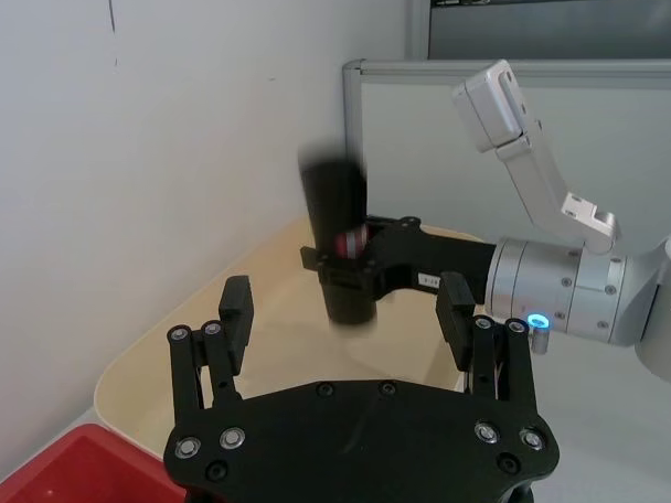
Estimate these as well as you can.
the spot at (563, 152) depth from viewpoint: 0.670 metres
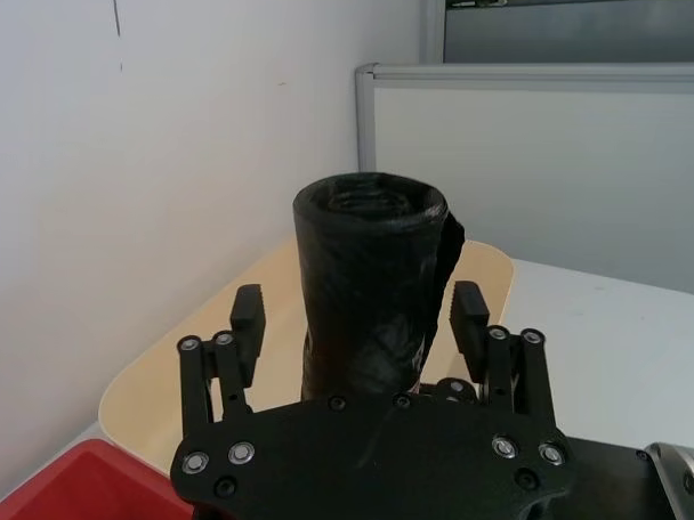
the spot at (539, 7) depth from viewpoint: 0.845 metres
